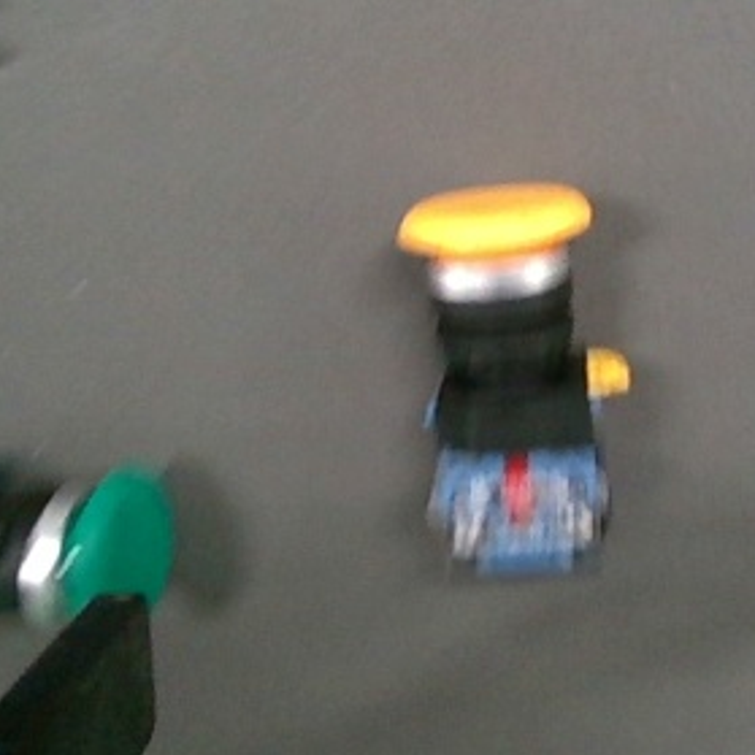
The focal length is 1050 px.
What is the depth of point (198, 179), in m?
0.238
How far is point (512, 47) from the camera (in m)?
0.231
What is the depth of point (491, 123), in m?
0.234
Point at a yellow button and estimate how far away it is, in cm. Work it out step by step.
Pixel: (483, 223)
Opposite edges: (397, 234), (591, 210)
Size in pixels = √((591 − 397)² + (234 − 210)²) = 195 px
True size ≈ 4.0 cm
Depth = focal length × true size / size in pixels = 1050 × 4.0 / 195 = 21.5 cm
